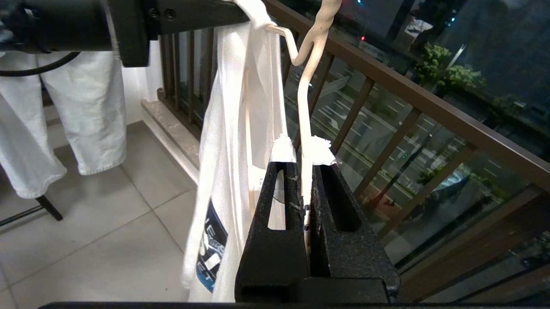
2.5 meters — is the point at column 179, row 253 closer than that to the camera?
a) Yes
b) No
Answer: a)
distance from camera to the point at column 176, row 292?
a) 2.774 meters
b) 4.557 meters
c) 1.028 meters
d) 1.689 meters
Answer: c)
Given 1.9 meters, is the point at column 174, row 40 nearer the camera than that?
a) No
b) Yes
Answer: b)
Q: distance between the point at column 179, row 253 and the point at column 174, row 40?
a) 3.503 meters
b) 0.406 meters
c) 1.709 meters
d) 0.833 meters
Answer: d)
